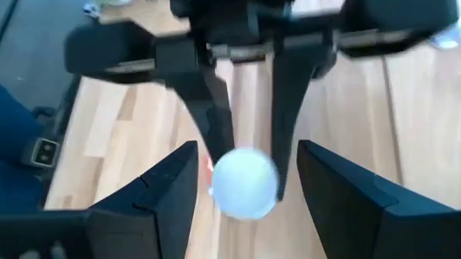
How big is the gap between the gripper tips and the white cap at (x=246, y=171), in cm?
0.9 cm
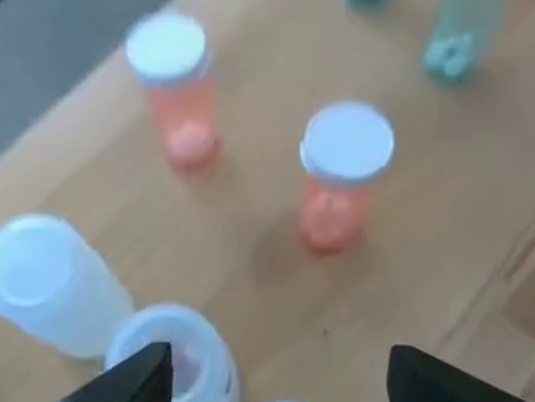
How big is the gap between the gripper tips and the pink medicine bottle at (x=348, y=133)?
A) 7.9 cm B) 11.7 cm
A)
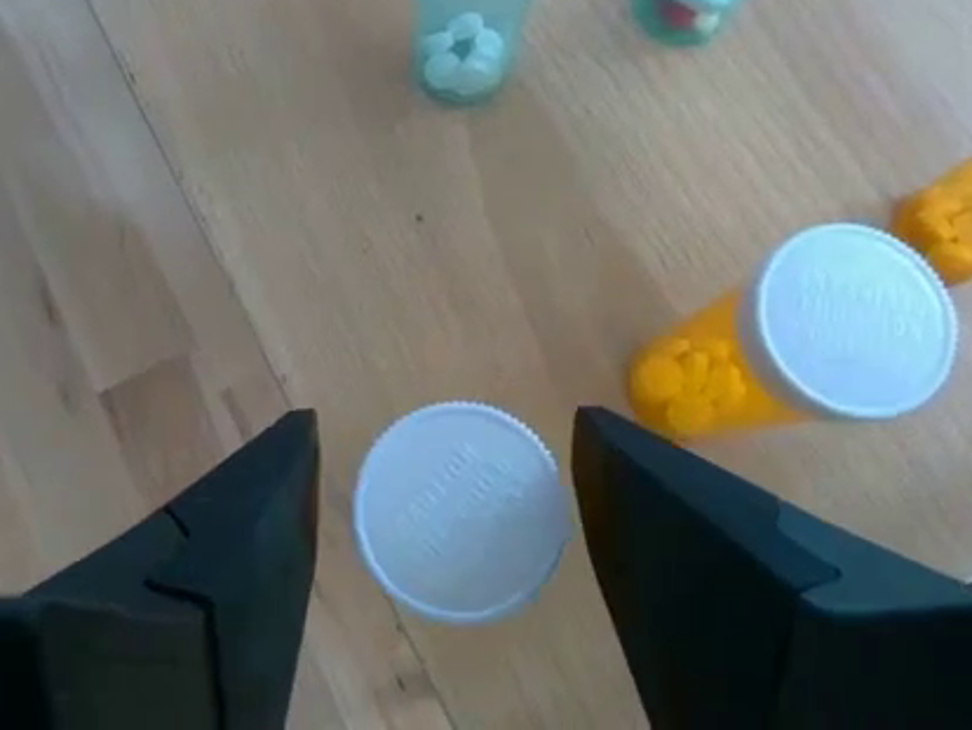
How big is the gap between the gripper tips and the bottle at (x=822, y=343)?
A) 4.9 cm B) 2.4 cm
A)
